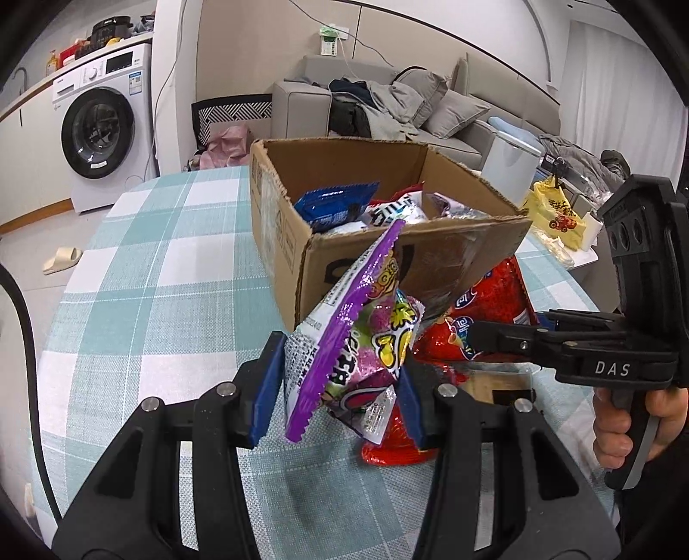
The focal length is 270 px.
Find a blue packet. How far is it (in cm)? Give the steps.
Position in the image: (331, 206)
Edge pixels: (334, 186), (344, 224)
Apparent size = √((344 − 334)² + (224 − 186)²) = 39 px
True size ≈ 3.5 cm
Depth = focal length × true size / apparent size = 270 × 3.5 / 39 = 24.2 cm
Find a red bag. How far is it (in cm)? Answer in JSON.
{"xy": [495, 301], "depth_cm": 17.3}
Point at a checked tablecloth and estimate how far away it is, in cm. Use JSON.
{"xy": [172, 258], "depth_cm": 29.0}
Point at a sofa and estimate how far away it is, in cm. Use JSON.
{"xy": [451, 147], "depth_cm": 157.4}
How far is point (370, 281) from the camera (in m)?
0.101
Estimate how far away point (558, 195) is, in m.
0.753
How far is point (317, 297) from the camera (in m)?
0.168
